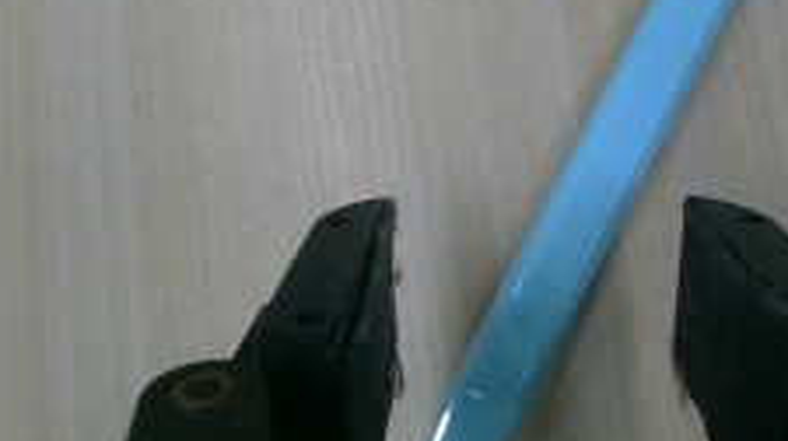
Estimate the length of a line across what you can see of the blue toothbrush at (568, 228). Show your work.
Physical size ~ 1.2 cm
Opposite edges: (540, 214), (606, 247)
Size in pixels = sqrt((606 - 540)**2 + (247 - 214)**2) = 74 px
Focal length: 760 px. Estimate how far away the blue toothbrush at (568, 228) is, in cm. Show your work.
Distance from the camera = focal length * physical size / size in pixels = 760 * 1.2 / 74 = 12.3 cm
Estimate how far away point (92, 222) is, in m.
0.14
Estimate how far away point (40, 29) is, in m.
0.14
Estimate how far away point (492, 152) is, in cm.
13.1
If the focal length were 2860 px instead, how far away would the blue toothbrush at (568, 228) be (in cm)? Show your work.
Distance from the camera = focal length * physical size / size in pixels = 2860 * 1.2 / 74 = 46.4 cm
